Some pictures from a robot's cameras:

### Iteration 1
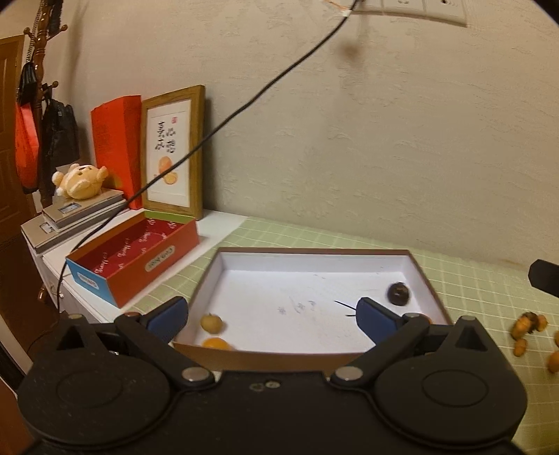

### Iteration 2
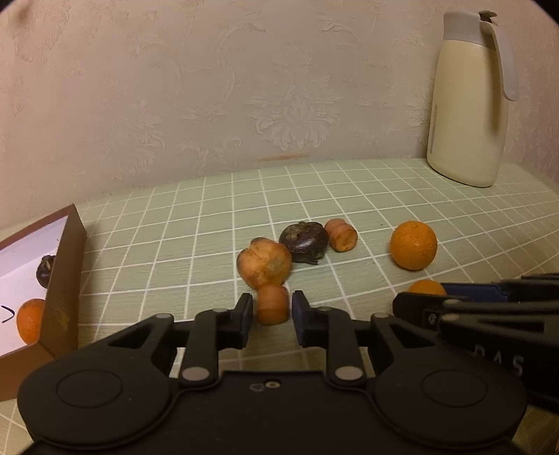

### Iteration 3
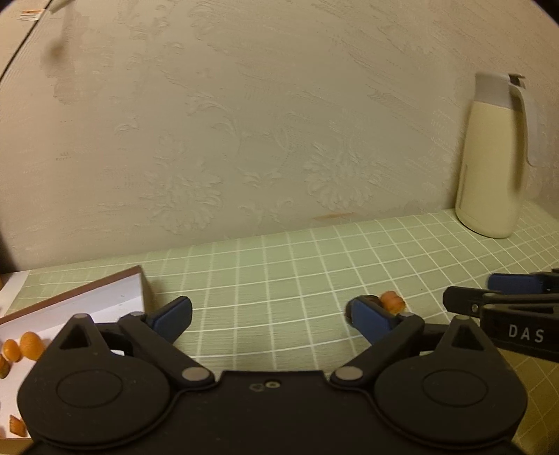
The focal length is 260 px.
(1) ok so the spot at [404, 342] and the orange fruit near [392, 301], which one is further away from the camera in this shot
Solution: the orange fruit near [392, 301]
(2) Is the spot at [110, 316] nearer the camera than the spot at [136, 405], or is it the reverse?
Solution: the spot at [136, 405]
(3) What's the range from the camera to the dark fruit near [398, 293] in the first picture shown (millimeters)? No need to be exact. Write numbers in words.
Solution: three hundred forty-one millimetres
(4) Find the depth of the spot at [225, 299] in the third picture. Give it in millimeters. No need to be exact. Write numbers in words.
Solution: two hundred ninety-six millimetres
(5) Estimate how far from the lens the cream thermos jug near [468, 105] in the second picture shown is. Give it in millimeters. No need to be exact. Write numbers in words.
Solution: two hundred forty-two millimetres
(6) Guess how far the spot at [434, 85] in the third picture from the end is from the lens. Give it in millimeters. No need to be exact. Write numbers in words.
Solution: three hundred fifty-eight millimetres
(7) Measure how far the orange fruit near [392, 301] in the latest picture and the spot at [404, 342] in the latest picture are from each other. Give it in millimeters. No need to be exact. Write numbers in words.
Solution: one hundred eighty-two millimetres
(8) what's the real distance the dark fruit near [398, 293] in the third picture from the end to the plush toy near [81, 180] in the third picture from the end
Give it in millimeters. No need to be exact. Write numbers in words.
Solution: eight hundred fifty-seven millimetres
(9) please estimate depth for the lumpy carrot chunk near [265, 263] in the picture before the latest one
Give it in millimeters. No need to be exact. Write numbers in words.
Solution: one hundred sixty-eight millimetres
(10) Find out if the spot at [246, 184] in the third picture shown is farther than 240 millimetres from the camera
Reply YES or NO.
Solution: YES
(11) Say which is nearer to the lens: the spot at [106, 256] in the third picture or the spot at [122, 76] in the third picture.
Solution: the spot at [122, 76] in the third picture
